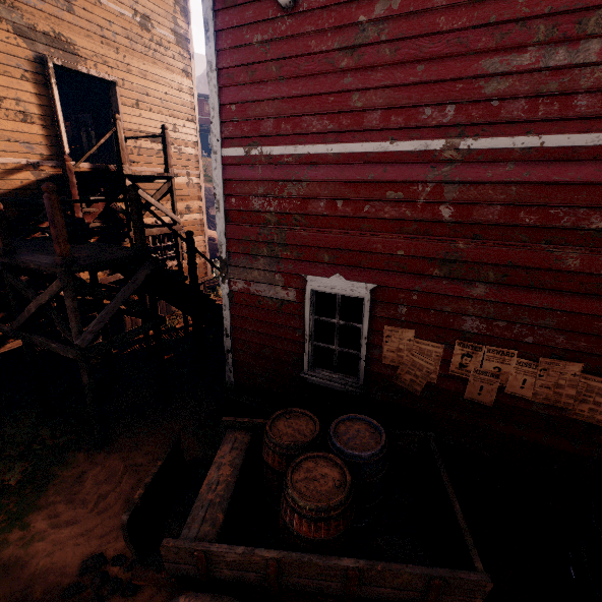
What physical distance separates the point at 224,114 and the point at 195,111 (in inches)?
334

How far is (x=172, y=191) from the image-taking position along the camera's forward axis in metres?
8.76

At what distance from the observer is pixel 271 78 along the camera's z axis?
4055mm

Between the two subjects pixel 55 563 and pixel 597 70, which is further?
pixel 55 563

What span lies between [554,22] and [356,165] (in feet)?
6.94

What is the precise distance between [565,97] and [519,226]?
1202 mm

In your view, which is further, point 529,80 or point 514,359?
point 514,359

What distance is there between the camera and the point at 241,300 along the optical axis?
5.34 meters

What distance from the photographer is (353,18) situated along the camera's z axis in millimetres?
3472

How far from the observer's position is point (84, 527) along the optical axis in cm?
465

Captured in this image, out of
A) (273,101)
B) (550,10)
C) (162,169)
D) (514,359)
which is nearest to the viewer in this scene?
(550,10)

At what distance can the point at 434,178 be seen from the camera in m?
3.60

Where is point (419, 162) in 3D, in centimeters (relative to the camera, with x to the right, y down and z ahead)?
(134, -157, 362)

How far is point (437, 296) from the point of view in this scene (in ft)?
13.1

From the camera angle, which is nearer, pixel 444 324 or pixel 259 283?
pixel 444 324

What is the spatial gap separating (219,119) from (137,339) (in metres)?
7.79

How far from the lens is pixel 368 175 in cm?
390

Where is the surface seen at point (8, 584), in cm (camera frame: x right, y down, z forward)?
(-349, 338, 403)

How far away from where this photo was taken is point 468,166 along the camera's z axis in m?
3.44

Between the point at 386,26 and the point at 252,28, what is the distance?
171 centimetres

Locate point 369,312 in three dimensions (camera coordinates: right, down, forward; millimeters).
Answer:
(935, 152, 4419)

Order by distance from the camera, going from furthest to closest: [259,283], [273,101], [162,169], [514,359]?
1. [162,169]
2. [259,283]
3. [273,101]
4. [514,359]

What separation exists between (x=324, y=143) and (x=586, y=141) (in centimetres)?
262
